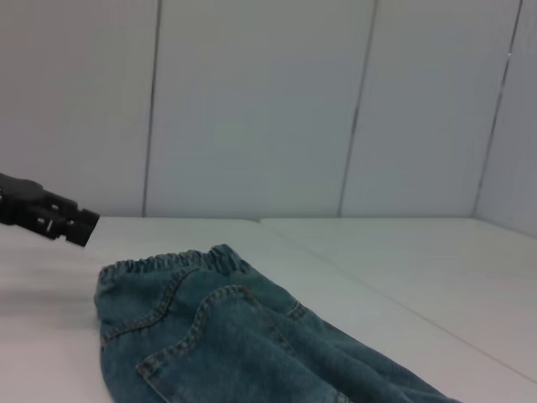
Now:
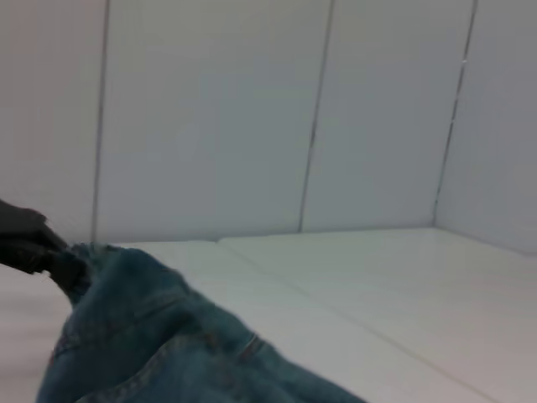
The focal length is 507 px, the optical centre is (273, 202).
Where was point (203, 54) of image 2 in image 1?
[253, 40]
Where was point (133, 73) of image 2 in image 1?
[187, 57]
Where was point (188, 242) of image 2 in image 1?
[231, 220]
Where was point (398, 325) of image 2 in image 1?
[432, 306]
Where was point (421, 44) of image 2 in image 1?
[469, 34]
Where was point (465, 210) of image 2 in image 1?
[506, 203]
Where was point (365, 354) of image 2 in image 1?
[399, 330]
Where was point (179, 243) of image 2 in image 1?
[223, 221]
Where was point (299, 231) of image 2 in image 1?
[339, 215]
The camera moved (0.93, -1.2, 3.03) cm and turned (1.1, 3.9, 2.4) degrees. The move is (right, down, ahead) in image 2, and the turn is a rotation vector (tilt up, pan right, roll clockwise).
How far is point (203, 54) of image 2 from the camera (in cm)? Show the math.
Same point in image 1: (253, 40)
Lens distortion: small
Without the rotation = (253, 40) rotated by (-1.1, -3.9, -2.4) degrees = (212, 52)
Parallax in x = 212 - 203 = 9 px, too small to triangulate
Depth: about 77.8 cm
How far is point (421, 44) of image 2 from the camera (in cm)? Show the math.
Same point in image 1: (469, 34)
Lens distortion: small
Without the rotation = (469, 34) rotated by (-1.1, -3.9, -2.4) degrees = (423, 41)
Parallax in y = 41 - 44 = -3 px, too small to triangulate
Depth: about 98.3 cm
